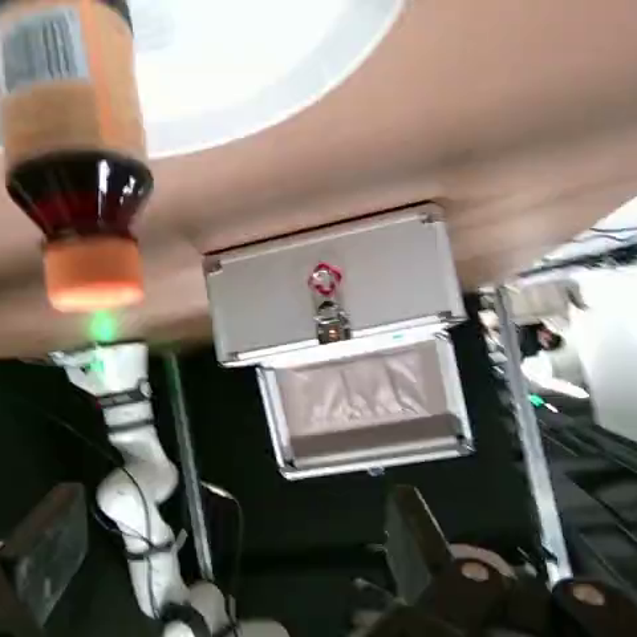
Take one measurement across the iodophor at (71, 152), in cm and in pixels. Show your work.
True span ≈ 4.2 cm
Endpoints: (5, 160), (145, 145)
Apparent span = √((145 - 5)² + (160 - 145)²) = 141 px
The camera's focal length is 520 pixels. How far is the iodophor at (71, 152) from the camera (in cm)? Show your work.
Depth = focal length × true span / apparent span = 520 × 4.2 / 141 = 15.5 cm
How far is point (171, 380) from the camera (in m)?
1.663
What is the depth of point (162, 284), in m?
0.661
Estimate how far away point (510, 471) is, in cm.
161.8
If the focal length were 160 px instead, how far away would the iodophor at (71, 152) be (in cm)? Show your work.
Depth = focal length × true span / apparent span = 160 × 4.2 / 141 = 4.8 cm
